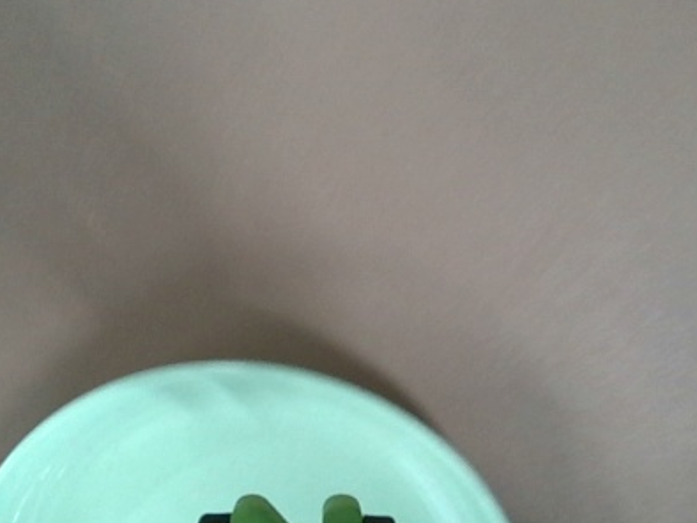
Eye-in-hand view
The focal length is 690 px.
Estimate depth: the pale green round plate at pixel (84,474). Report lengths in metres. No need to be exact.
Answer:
Roughly 0.23 metres.
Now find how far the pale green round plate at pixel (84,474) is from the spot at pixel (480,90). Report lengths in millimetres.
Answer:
Straight line: 186 millimetres.
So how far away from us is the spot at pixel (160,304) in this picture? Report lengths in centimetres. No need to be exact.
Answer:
I'd say 23 centimetres.
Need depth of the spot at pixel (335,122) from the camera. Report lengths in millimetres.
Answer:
222 millimetres.
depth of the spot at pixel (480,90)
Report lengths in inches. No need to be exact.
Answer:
9 inches, roughly.
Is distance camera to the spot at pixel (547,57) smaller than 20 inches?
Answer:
yes
